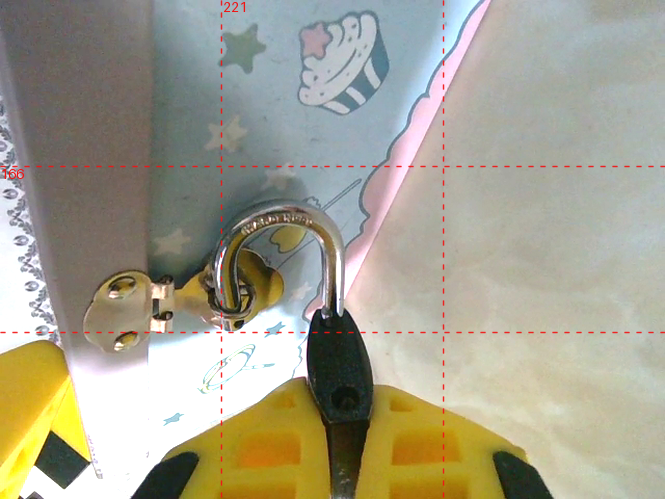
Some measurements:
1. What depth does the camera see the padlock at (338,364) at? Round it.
9 centimetres.
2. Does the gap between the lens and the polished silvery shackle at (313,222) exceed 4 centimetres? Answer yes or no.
Yes.
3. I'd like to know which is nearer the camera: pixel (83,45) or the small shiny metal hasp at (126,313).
Pixel (83,45).
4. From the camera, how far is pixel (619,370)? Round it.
7 centimetres.
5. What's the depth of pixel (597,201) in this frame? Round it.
7 centimetres.
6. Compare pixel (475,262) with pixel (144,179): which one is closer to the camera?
Pixel (144,179).
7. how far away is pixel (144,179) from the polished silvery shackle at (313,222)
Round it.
3 centimetres.
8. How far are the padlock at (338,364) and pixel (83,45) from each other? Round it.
7 centimetres.
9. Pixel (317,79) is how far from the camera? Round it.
7 centimetres.
